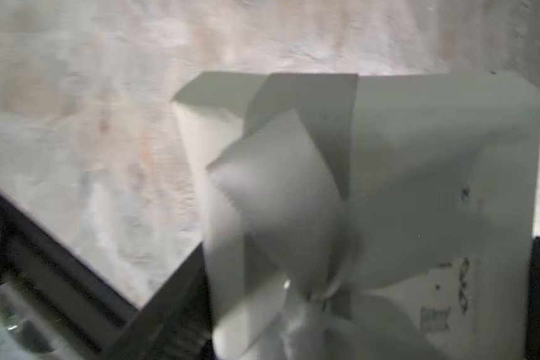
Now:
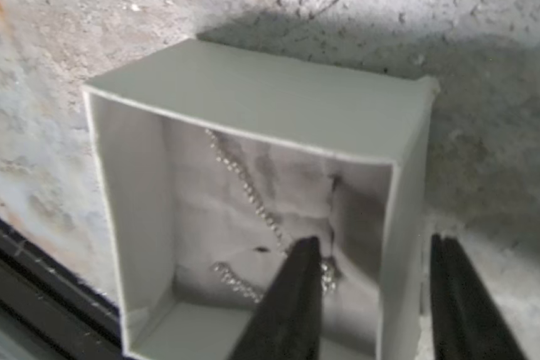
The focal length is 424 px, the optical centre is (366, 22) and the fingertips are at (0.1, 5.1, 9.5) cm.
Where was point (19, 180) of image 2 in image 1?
[144, 269]
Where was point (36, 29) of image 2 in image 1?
[167, 173]
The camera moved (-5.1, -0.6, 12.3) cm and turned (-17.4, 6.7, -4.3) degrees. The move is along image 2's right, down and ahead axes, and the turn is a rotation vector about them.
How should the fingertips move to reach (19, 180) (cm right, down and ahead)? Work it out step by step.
Same point in image 1: (144, 269)
Lens distortion: small
Without the rotation = (144, 269) rotated by (17.4, -6.7, 4.3) degrees = (94, 112)
Parallax in x = 94 - 19 = 75 px
Pixels from centre = 94 - 366 = -272 px
Depth = (focal length · move right - pixels from centre · move ahead) / parallax = (424 · (-5.1) - (-272) · 12.3) / 75 = (-2162.4 - (-3345.6)) / 75 = 1183.2 / 75 = 15.8 cm
Right of the camera ≈ -13.0 cm
Down from the camera ≈ 5.6 cm
Offset = (right, down, depth) - fingertips = (-13.0, 5.6, 15.8) - (0.1, 5.1, 9.5) = (-13.1, 0.5, 6.3) cm
Would the fingertips close on that exact spot? no
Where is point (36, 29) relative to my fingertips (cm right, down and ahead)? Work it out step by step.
Same point in image 1: (167, 173)
Lens distortion: small
Without the rotation = (167, 173) rotated by (17.4, -6.7, 4.3) degrees = (109, 26)
Parallax in x = 109 - 36 = 73 px
Pixels from centre = 109 - 366 = -257 px
Depth = (focal length · move right - pixels from centre · move ahead) / parallax = (424 · (-5.1) - (-257) · 12.3) / 73 = (-2162.4 - (-3161.1)) / 73 = 998.7 / 73 = 13.7 cm
Right of the camera = (x - centre x) · depth / focal length = (36 - 366) · 13.7 / 424 = -10.7 cm
Down from the camera = (y - centre y) · depth / focal length = (29 - 22) · 13.7 / 424 = 0.2 cm
Offset = (right, down, depth) - fingertips = (-10.7, 0.2, 13.7) - (0.1, 5.1, 9.5) = (-10.8, -4.9, 4.2) cm
Would the fingertips close on that exact spot? no
